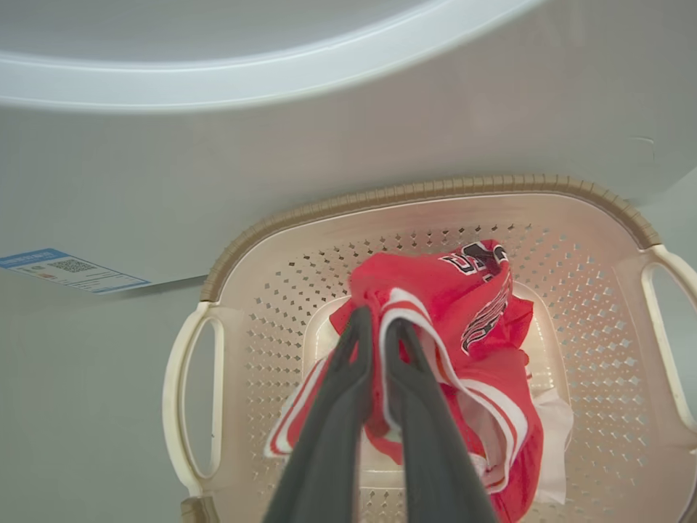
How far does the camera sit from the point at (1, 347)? 32.7 cm
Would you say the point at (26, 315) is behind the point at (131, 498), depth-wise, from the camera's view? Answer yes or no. yes
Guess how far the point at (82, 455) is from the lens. 29.9 cm
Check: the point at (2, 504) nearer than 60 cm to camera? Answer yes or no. yes
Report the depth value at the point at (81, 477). 29.4 cm
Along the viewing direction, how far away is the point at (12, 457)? 29.8 cm
